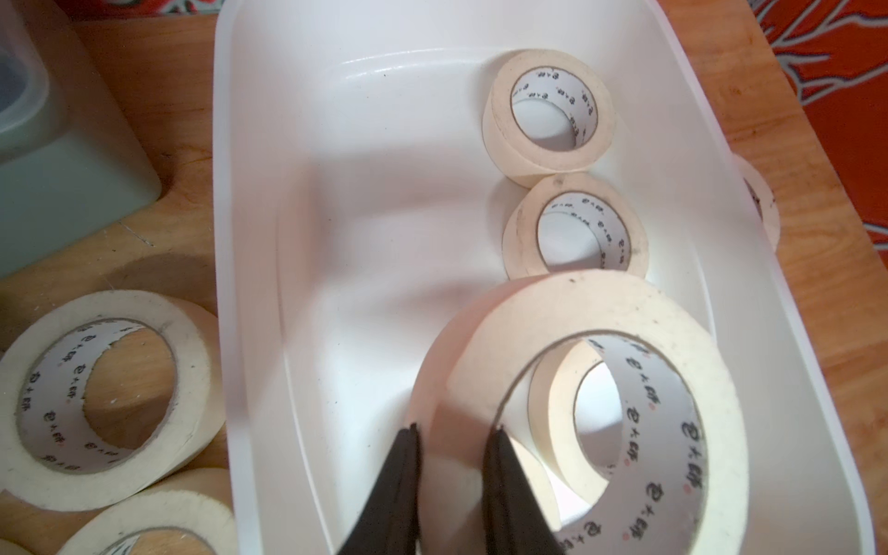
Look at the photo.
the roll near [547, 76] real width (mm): 122
